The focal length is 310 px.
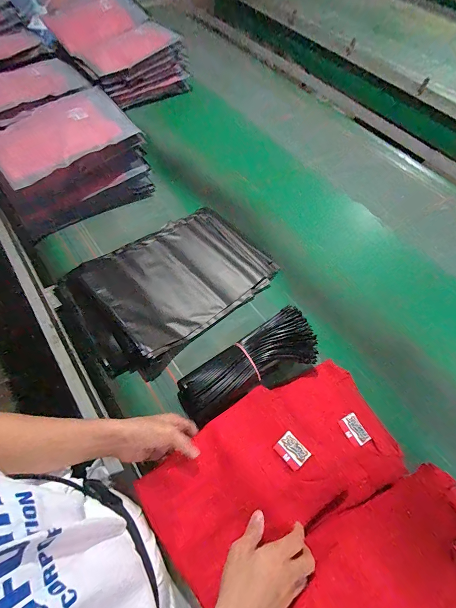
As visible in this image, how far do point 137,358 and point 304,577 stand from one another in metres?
0.43

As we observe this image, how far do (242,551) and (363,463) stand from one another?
0.822ft

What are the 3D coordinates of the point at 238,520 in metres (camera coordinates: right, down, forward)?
(0.017, 0.333, 0.474)

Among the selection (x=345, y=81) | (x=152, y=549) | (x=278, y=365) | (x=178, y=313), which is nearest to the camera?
(x=152, y=549)

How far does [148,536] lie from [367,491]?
1.127 feet

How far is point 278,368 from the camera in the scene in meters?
0.58

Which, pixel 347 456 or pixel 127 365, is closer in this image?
pixel 347 456

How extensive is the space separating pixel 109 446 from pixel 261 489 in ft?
0.81

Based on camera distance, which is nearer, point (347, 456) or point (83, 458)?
point (83, 458)

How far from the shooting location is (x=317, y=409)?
0.57 metres

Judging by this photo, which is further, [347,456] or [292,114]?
[292,114]

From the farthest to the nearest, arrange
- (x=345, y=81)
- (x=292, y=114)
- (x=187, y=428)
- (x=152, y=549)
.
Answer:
1. (x=345, y=81)
2. (x=292, y=114)
3. (x=187, y=428)
4. (x=152, y=549)

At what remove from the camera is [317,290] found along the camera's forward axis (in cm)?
89.4

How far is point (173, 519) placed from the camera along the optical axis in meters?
0.47

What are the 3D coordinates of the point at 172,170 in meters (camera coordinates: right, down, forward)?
(-0.159, -0.386, 0.887)

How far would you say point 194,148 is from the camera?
0.85 metres

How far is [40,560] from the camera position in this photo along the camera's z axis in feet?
0.80

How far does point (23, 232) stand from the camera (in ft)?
2.54

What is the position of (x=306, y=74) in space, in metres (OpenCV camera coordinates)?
(0.242, -0.709, 0.952)

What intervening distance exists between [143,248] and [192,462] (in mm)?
507

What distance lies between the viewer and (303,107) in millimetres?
962

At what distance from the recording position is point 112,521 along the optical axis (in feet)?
1.21

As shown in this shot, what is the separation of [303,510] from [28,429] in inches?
16.41
